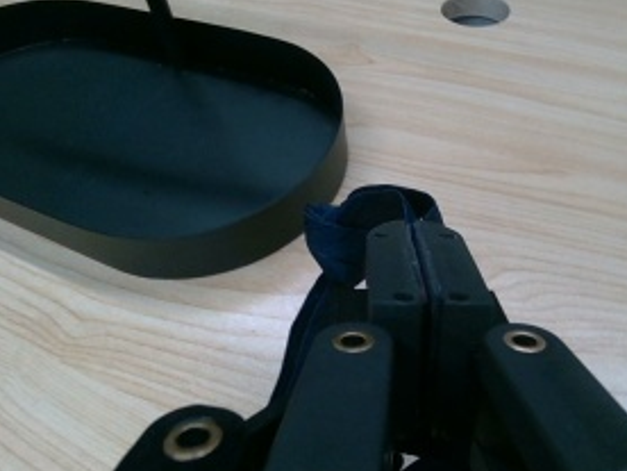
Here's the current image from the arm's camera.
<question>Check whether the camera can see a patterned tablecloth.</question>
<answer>no</answer>
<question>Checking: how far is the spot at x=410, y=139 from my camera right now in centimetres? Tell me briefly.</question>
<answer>About 27.0 centimeters.</answer>
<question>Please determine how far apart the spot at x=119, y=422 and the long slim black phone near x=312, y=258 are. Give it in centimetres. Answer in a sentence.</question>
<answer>This image doesn't seem to have a long slim black phone in it.</answer>
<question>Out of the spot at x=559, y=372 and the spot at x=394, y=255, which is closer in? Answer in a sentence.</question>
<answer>The closer one is the spot at x=559, y=372.</answer>
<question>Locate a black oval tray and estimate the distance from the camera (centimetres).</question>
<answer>x=230, y=244, 21.5 centimeters</answer>
